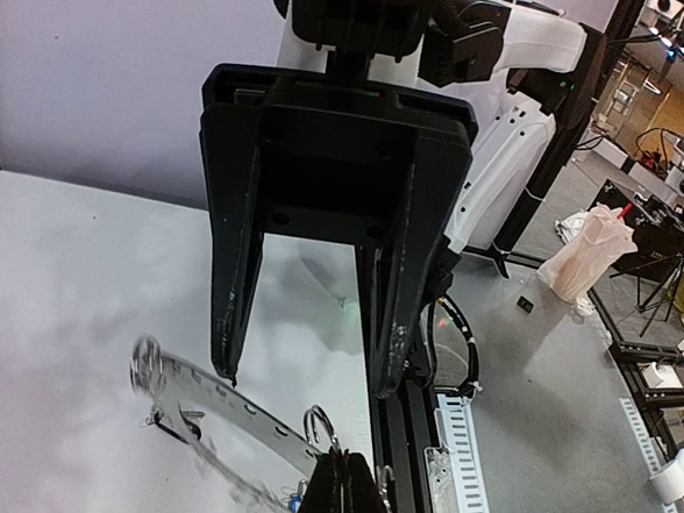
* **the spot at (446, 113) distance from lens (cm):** 13.8
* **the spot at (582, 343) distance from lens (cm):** 62.2
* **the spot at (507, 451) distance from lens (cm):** 41.3
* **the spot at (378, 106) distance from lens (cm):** 12.8
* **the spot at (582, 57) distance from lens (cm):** 32.8
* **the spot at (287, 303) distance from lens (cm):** 50.7
